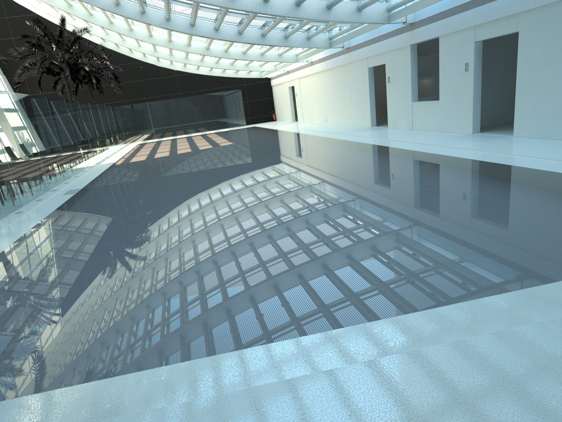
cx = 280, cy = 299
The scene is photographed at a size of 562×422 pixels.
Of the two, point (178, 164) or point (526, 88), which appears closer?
point (526, 88)

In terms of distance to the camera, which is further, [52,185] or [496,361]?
[52,185]

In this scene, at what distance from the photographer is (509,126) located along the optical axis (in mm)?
13616

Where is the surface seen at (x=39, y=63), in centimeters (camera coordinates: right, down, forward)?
(-1178, -1152, 2331)

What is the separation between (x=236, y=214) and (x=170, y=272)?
8.88 feet

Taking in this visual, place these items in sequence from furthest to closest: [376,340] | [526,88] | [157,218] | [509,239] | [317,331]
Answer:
1. [526,88]
2. [157,218]
3. [509,239]
4. [317,331]
5. [376,340]

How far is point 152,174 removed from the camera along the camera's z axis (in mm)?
14799

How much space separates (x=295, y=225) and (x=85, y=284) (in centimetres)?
280

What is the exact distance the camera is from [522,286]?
380 centimetres

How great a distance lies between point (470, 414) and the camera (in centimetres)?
239

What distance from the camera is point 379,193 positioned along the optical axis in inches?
305

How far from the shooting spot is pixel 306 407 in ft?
8.59

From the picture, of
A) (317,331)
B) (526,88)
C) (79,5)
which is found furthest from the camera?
(79,5)

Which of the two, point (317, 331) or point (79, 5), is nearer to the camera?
point (317, 331)

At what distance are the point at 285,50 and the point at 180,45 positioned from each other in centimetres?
542

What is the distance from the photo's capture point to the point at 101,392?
3.13 m

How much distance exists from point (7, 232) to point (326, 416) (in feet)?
27.6

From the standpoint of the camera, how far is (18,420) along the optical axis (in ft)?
9.62

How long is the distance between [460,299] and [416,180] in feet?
17.0

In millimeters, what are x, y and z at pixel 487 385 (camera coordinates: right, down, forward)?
(1119, 461, 2590)

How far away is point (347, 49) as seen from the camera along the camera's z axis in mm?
20784

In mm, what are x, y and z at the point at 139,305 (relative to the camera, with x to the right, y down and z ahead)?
(-1339, 53, 4516)

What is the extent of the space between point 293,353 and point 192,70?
37651 mm
